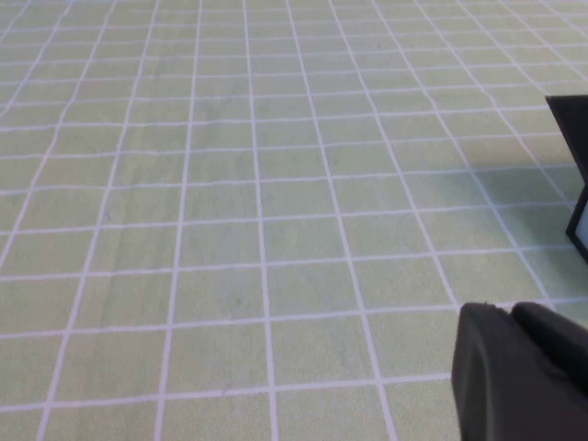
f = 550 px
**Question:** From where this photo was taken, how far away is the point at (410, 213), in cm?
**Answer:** 34.3 centimeters.

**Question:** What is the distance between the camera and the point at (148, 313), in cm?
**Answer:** 28.3 centimeters.

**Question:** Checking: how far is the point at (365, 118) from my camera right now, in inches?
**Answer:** 17.0 inches.

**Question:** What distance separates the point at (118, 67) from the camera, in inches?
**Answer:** 19.5 inches.

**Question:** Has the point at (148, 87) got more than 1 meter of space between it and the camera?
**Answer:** No.

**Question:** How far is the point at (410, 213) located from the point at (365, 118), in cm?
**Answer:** 11.8 centimeters.

